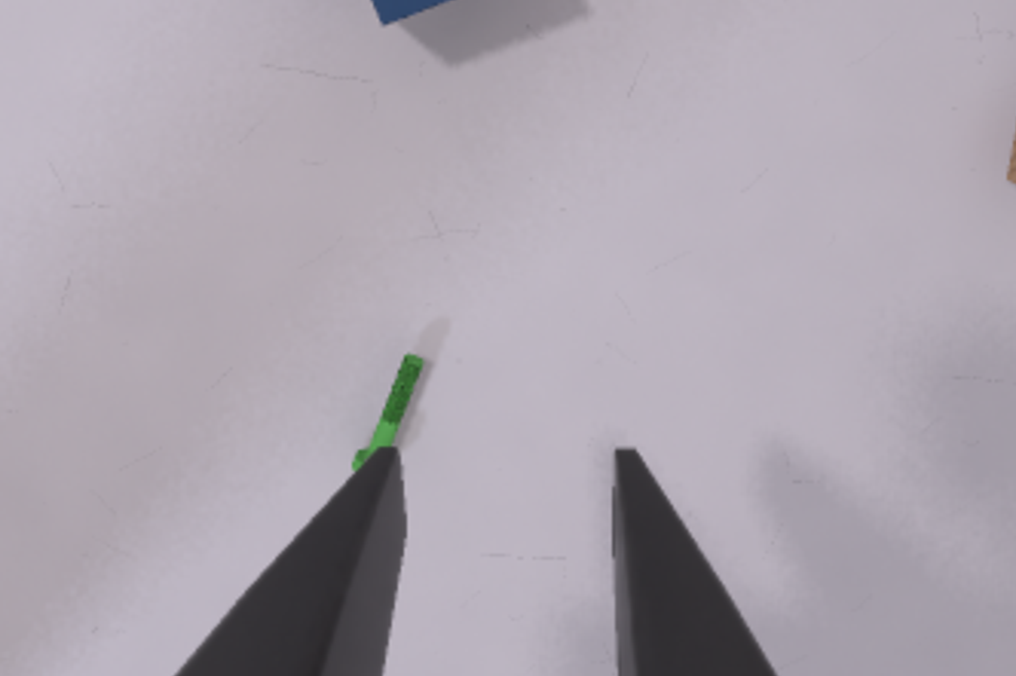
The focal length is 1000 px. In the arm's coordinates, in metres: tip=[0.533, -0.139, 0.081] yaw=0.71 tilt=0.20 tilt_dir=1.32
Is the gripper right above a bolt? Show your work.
Bolt: pixel (393, 408)
Where the gripper would land: (459, 260)
Gap right in the picture ≈ -0.020 m
Gap up in the picture ≈ -0.041 m
Picture right, in the arm's axes = (cos(yaw), sin(yaw)) = (cos(0.71), sin(0.71)) = (0.758, 0.652)
Picture up, in the arm's axes = (-sin(yaw), cos(yaw)) = (-0.652, 0.758)
Move = gap right · picture right + gap up · picture up = -0.020 · (0.758, 0.652) + (-0.041) · (-0.652, 0.758) = (0.012, -0.044) m
New position = tip + move = (0.533, -0.139) + (0.012, -0.044) = (0.545, -0.183) m
Distance to move = √(0.012² + (-0.044)²) = 0.046 m
Lined up (within 0.02 m)? 0.046 ≥ 0.02, so no
